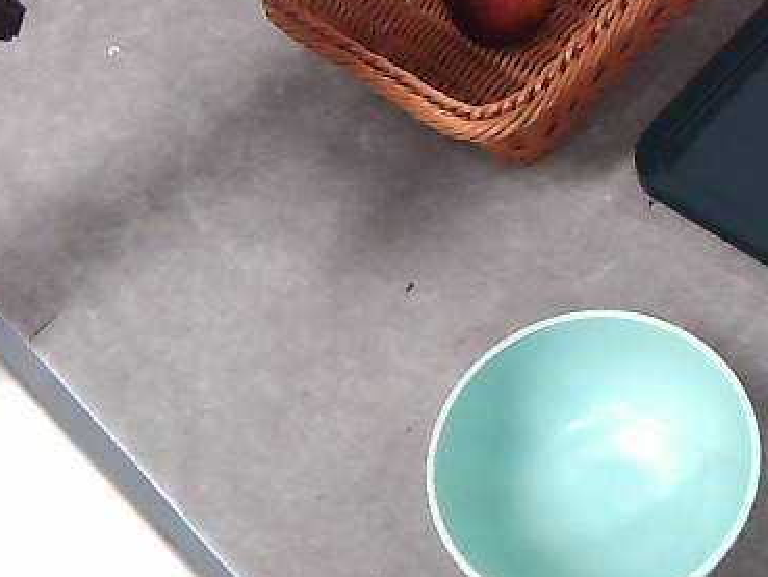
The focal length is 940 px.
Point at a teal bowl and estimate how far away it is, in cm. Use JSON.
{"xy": [598, 444], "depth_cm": 39.0}
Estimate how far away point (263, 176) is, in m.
0.520
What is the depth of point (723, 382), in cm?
33.9
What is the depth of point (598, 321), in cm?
35.9
